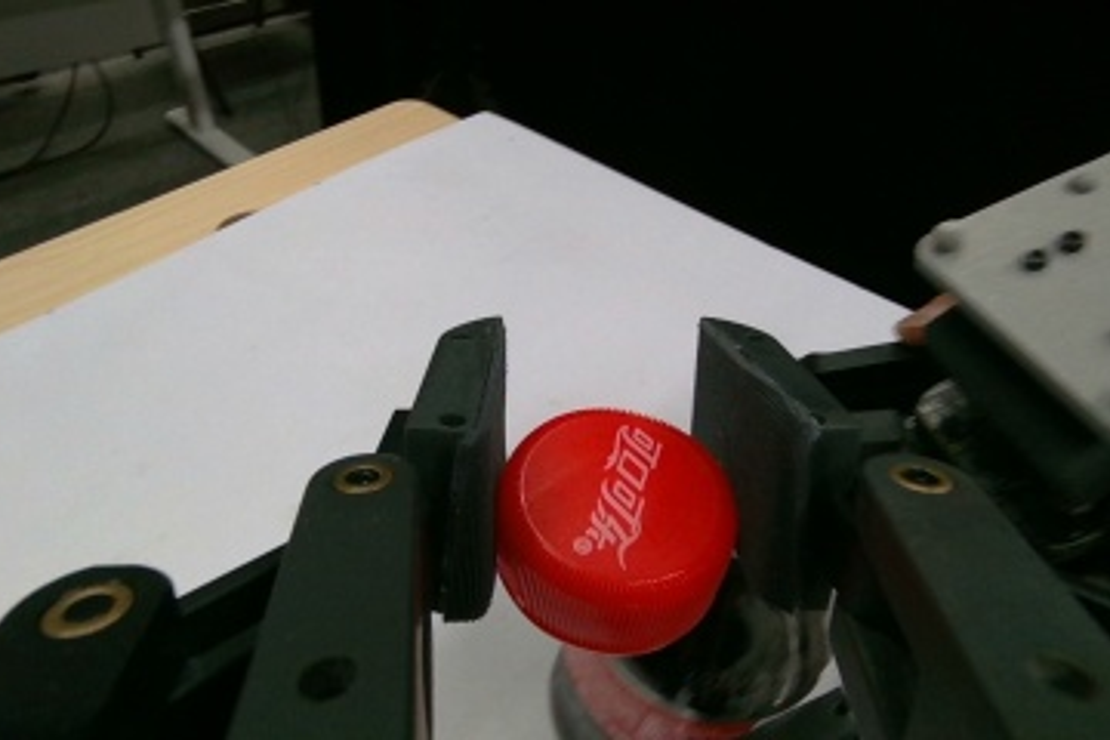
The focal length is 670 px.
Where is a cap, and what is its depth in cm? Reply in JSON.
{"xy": [615, 525], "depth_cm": 8.2}
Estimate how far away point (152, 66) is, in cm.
192.2
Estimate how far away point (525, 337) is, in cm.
42.9
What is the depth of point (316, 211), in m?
0.492
